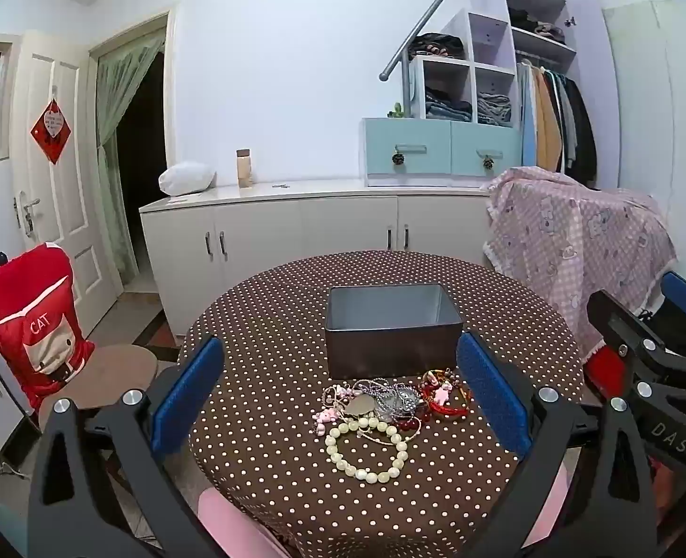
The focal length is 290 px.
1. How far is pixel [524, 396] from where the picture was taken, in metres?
0.068
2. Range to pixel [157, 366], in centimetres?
66.4
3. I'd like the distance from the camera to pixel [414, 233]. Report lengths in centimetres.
113.7
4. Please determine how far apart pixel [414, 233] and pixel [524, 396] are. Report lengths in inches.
43.9
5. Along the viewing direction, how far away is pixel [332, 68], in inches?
47.7
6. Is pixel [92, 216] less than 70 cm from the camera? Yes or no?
No.
